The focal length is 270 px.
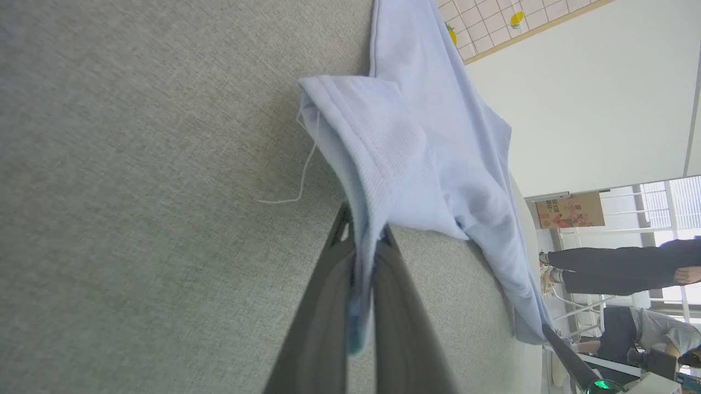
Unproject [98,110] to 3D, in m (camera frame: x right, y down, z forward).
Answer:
(-0.100, -0.031, 0.102)

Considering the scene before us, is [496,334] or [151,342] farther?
[496,334]

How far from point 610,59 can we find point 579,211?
201.6 centimetres

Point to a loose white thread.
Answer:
(302, 184)

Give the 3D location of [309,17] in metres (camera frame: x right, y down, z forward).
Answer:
(-0.028, -0.121, 0.187)

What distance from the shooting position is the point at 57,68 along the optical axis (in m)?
0.095

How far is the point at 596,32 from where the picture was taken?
85.2cm

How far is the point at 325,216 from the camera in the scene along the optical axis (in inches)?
6.89

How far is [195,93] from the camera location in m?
0.128

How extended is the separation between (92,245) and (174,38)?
9.9 cm

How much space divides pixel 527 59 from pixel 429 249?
1.103m

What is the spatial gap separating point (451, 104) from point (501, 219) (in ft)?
0.460

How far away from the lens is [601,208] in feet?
7.528

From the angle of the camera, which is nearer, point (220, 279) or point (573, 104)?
point (220, 279)

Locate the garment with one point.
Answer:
(415, 164)

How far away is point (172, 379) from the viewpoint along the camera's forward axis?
0.113 metres

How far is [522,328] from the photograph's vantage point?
40.1 cm

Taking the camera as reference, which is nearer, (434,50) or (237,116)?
(237,116)

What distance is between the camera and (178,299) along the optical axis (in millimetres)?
117
